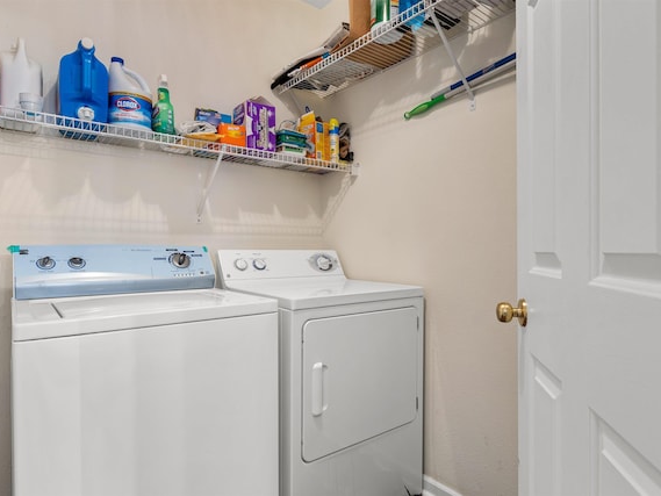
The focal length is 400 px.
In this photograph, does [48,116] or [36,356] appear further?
[48,116]

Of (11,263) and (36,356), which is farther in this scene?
(11,263)

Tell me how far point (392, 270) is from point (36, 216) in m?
1.61

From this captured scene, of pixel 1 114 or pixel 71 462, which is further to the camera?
pixel 1 114

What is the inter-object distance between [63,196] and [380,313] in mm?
1437

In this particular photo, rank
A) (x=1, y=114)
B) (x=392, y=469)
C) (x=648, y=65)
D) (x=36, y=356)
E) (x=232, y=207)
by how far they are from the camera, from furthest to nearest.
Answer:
1. (x=232, y=207)
2. (x=392, y=469)
3. (x=1, y=114)
4. (x=36, y=356)
5. (x=648, y=65)

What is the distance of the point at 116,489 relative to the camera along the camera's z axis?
1.09 m

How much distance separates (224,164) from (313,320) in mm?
1078

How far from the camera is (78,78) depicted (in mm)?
1551

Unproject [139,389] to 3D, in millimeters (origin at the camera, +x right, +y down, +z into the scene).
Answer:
(-542, 403, 1129)

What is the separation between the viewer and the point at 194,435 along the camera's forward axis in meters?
1.22

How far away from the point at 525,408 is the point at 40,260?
1692 millimetres

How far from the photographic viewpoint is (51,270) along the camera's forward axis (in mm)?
1496

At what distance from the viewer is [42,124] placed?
4.74ft

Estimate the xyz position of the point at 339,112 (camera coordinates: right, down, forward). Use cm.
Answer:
(6, -83, 244)

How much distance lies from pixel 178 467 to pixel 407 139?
1680mm

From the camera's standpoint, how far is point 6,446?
1528mm

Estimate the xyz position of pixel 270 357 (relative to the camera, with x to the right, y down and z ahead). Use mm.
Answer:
(-210, 379, 1381)

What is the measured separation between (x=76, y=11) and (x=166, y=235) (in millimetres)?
1032

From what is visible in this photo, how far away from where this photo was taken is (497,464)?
1.63 m

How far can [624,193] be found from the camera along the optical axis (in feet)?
1.71

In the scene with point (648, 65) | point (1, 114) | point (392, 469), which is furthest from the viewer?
point (392, 469)

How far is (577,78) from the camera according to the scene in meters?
0.66
